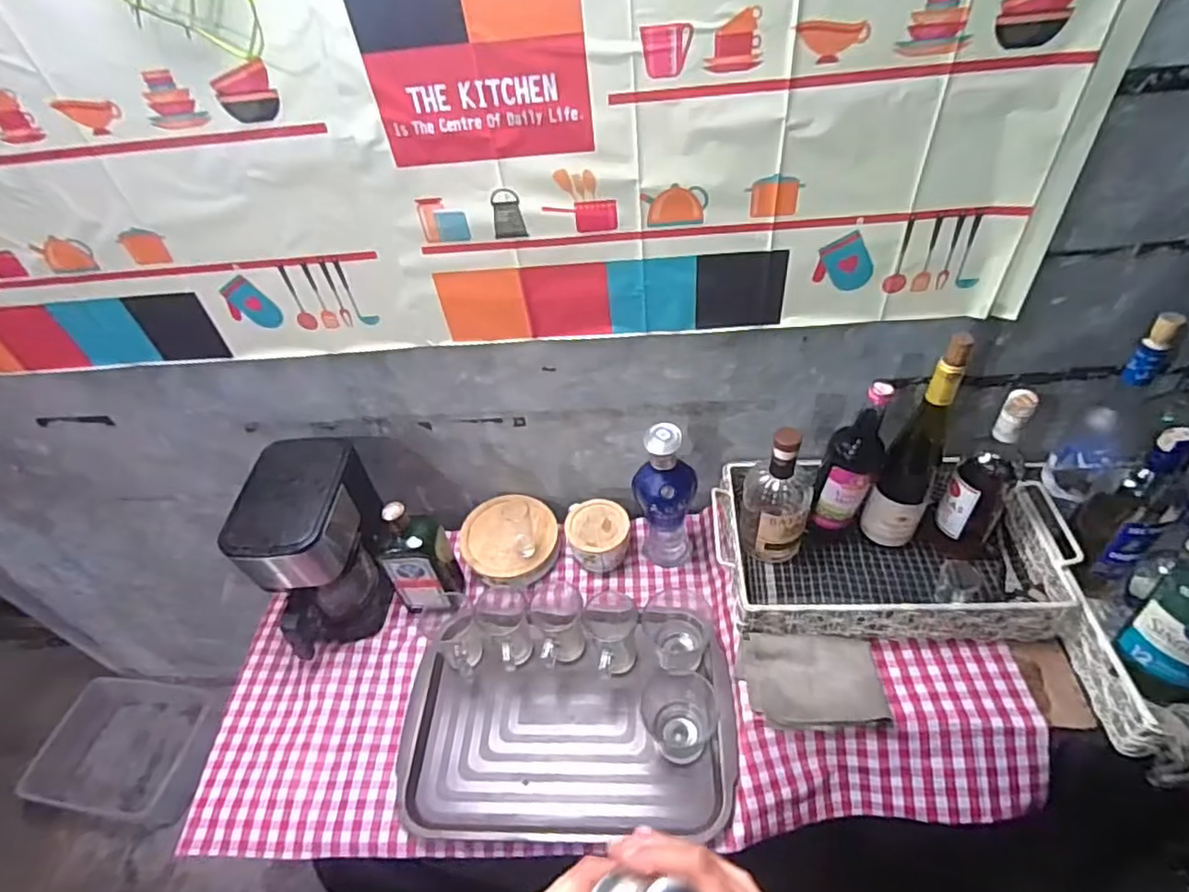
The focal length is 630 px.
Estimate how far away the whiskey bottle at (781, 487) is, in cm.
85.9
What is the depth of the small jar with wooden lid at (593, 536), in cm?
98.6
